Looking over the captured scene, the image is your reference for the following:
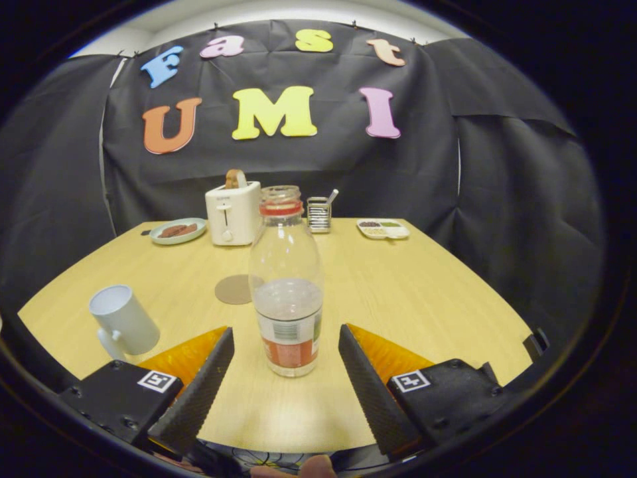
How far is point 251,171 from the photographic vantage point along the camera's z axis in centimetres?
77.9

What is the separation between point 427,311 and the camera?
0.327 m

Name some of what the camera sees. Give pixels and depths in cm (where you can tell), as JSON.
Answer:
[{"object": "white mug", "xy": [124, 322], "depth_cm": 17.0}, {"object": "white divided tray", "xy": [383, 229], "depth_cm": 65.9}, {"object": "small metal rack", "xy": [319, 214], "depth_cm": 63.4}, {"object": "clear plastic bottle", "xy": [286, 286]}, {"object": "plate", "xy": [160, 240], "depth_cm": 51.5}, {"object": "white toaster", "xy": [232, 214], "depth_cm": 49.9}]

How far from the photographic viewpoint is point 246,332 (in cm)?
27.1

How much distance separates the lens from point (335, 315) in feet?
1.052

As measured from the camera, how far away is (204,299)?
32.7 cm

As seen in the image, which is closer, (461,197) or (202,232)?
(202,232)

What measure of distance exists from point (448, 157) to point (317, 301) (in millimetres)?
1019

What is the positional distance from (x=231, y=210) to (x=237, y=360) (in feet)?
1.282

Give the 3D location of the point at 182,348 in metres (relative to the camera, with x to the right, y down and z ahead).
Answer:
(-0.075, 0.073, 0.091)

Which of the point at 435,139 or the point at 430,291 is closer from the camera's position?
the point at 430,291

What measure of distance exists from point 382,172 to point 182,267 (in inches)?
31.60

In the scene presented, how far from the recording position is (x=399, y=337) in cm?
27.5

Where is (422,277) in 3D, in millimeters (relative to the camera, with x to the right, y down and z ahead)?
(228, 91, 428)

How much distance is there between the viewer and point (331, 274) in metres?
0.430

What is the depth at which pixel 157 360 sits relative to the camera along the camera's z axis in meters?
0.072

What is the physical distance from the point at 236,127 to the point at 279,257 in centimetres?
83.2

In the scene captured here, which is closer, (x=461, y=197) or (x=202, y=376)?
(x=202, y=376)
